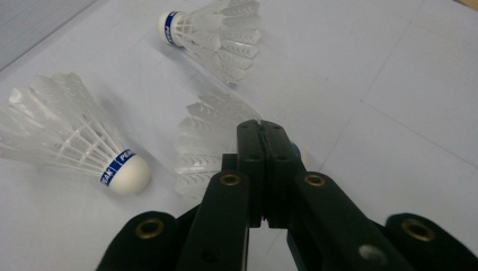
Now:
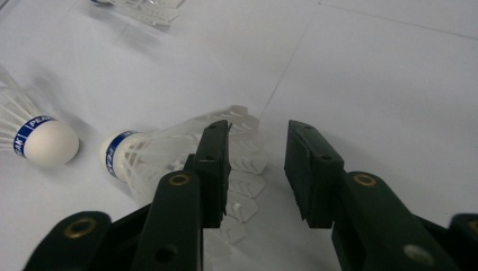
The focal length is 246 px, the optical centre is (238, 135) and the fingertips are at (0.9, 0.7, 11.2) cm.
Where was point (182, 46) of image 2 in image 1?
[246, 106]
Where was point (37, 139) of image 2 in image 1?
[125, 173]
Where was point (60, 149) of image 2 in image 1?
[138, 182]
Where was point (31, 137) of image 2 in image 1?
[120, 170]
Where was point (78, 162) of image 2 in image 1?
[146, 192]
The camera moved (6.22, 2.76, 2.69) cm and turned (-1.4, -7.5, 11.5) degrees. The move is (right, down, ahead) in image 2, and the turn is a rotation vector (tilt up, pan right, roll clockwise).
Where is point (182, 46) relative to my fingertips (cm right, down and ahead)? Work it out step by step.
In image 1: (246, 106)
Lens distortion: small
Corrected for the turn = (246, 106) rotated by (1.4, 7.5, -11.5) degrees = (272, 95)
Disparity in x = 272 − 182 = 90 px
Pixels from centre = 272 − 238 = 34 px
Depth = (focal length × move right − pixels from centre × move ahead) / disparity = (246 × 6.22 − 34 × 2.69) / 90 = (1530.12 − 91.46) / 90 = 1438.66 / 90 = 16.0 cm
Right of the camera = (x − centre x) × depth / focal length = (182 − 238) × 16.0 / 246 = -3.6 cm
Down from the camera = (y − centre y) × depth / focal length = (46 − 135) × 16.0 / 246 = -5.8 cm
Offset = (right, down, depth) − fingertips = (-3.6, -5.8, 16.0) − (0.9, 0.7, 11.2) = (-4.5, -6.5, 4.8) cm
Between the fingers? no
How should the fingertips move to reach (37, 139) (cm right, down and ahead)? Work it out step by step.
In image 1: (125, 173)
Lens distortion: small
Corrected for the turn = (125, 173) rotated by (1.4, 7.5, -11.5) degrees = (171, 183)
Disparity in x = 171 − 37 = 134 px
Pixels from centre = 171 − 238 = -67 px
Depth = (focal length × move right − pixels from centre × move ahead) / disparity = (246 × 6.22 − (-67) × 2.69) / 134 = (1530.12 − (-180.23)) / 134 = 1710.35 / 134 = 12.8 cm
Right of the camera = (x − centre x) × depth / focal length = (37 − 238) × 12.8 / 246 = -10.5 cm
Down from the camera = (y − centre y) × depth / focal length = (139 − 135) × 12.8 / 246 = 0.2 cm
Offset = (right, down, depth) − fingertips = (-10.5, 0.2, 12.8) − (0.9, 0.7, 11.2) = (-11.4, -0.5, 1.6) cm
Between the fingers? no
